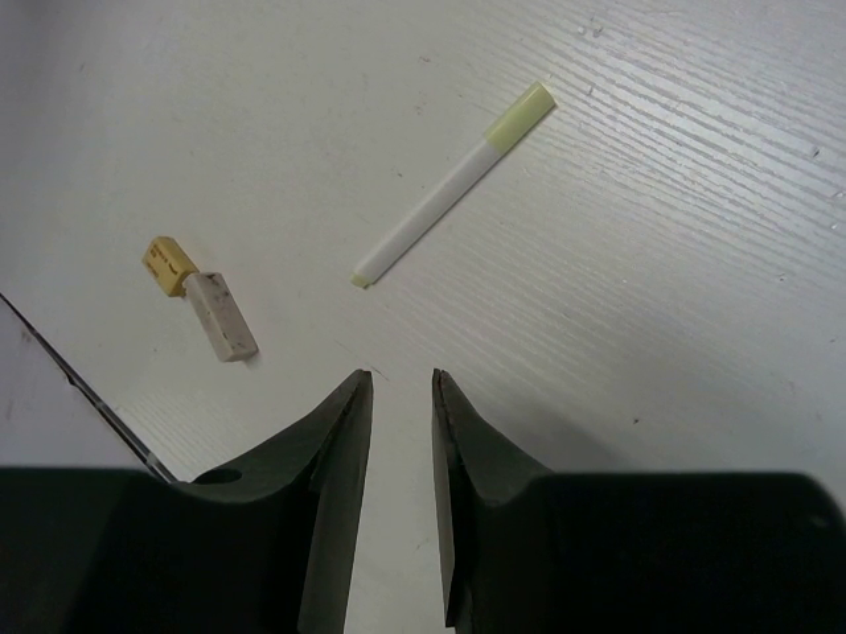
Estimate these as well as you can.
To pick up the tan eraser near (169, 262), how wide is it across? about 0.9 inches
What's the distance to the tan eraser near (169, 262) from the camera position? about 12.2 inches
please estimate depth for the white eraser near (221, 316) about 11.5 inches
